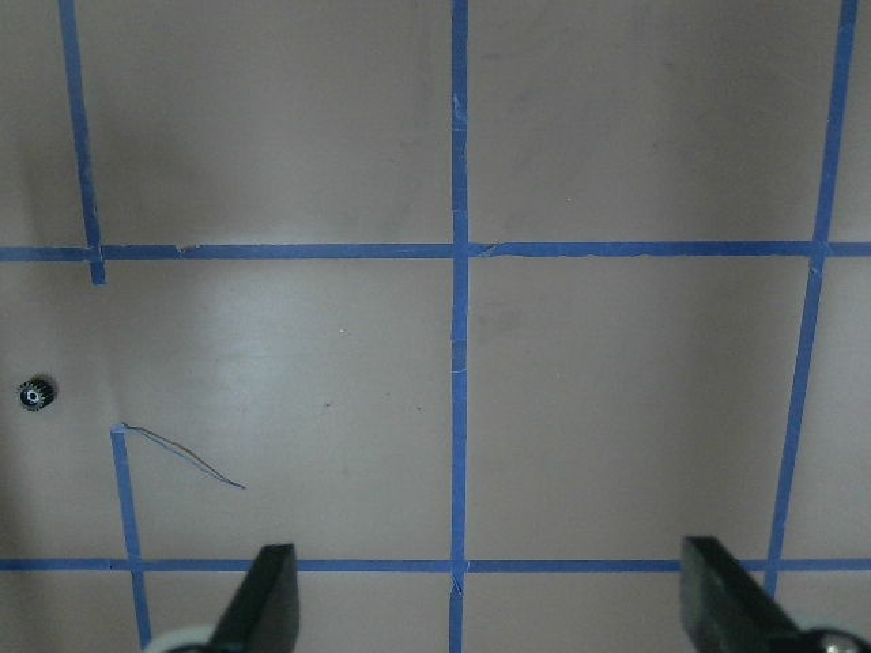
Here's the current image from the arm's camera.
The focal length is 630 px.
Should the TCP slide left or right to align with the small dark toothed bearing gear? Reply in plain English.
Relative to the gripper, the small dark toothed bearing gear is on the left.
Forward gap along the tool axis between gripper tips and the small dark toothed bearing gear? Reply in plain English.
Measured along the approach axis, the fingertips are short of the small dark toothed bearing gear by 0.279 m.
